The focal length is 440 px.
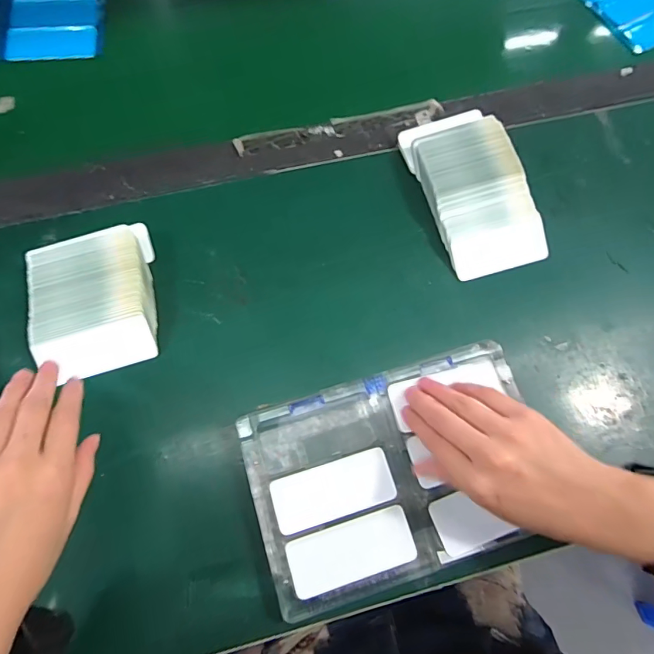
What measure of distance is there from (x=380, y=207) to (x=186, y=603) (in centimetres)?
33.5

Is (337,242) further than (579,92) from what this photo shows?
No

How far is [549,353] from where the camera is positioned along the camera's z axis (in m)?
0.36

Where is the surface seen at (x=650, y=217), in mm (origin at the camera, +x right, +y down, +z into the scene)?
(296, -100, 403)

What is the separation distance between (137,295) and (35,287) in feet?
0.25

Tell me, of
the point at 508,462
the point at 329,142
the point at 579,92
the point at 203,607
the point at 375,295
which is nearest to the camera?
the point at 508,462

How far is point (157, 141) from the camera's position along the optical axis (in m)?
0.50

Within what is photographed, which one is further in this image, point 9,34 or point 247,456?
point 9,34

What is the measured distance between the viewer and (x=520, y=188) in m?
0.38

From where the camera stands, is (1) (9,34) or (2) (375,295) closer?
(2) (375,295)

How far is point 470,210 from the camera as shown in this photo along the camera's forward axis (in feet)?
1.21

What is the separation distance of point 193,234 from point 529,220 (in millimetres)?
285

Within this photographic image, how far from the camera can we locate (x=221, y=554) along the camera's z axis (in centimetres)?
31.2

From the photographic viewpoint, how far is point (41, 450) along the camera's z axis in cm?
24.1

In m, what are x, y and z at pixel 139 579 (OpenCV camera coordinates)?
(-0.126, 0.170, 0.296)

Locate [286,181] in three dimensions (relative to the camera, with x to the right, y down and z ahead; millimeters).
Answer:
(-36, -129, 390)

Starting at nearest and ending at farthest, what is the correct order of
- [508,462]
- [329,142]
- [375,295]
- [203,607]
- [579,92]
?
[508,462], [203,607], [375,295], [329,142], [579,92]

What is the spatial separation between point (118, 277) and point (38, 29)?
31.3 centimetres

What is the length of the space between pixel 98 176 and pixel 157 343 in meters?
0.17

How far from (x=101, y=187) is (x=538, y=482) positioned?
40.2cm

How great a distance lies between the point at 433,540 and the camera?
0.977 ft

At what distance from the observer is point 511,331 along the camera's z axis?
14.17 inches

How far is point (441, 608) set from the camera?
42.2 centimetres
